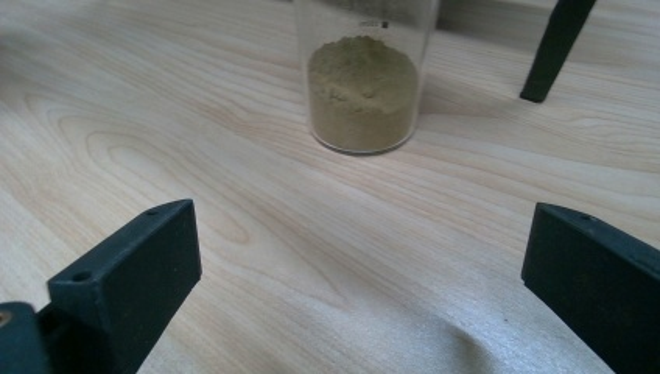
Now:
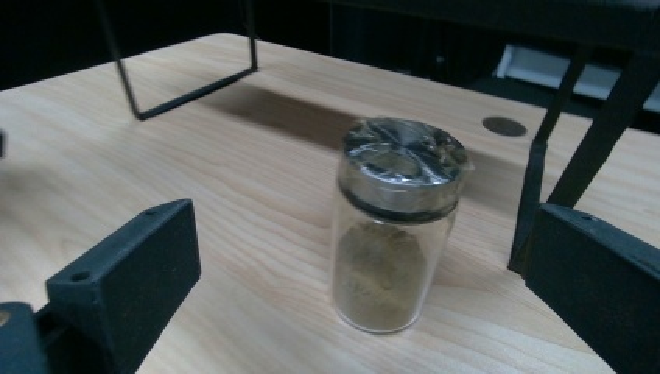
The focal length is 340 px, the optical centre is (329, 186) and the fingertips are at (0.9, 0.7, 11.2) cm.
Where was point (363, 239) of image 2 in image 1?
[337, 51]
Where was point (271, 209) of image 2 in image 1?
[250, 60]
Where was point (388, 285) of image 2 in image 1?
[369, 93]
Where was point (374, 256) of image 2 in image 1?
[352, 66]
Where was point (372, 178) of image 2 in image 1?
out of view
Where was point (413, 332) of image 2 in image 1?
[401, 154]
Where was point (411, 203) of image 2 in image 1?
out of view
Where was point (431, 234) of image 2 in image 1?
[419, 38]
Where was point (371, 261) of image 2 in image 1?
[349, 71]
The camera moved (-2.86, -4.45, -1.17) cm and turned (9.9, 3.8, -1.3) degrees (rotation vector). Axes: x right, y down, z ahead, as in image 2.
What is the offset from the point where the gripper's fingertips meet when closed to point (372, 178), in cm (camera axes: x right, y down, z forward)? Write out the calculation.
Same point in image 1: out of view, so can't triangulate
Depth by eye: about 16.6 cm
Right of the camera = (x - centre x) * depth / focal length = (372 - 329) * 16.6 / 340 = 2.1 cm
Down from the camera = (y - centre y) * depth / focal length = (178 - 186) * 16.6 / 340 = -0.4 cm
From the fingertips = (right, down, depth) - fingertips = (2.1, -0.4, 16.6) - (0.9, 0.7, 11.2) = (1.2, -1.1, 5.4) cm
Is that point where the fingertips would close? no
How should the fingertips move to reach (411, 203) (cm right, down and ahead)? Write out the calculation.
Same point in image 1: out of view, so can't triangulate
Depth by eye: about 17.0 cm
Right of the camera = (x - centre x) * depth / focal length = (411 - 329) * 17.0 / 340 = 4.1 cm
Down from the camera = (y - centre y) * depth / focal length = (203 - 186) * 17.0 / 340 = 0.8 cm
From the fingertips = (right, down, depth) - fingertips = (4.1, 0.8, 17.0) - (0.9, 0.7, 11.2) = (3.2, 0.1, 5.8) cm
Is that point where the fingertips would close? no
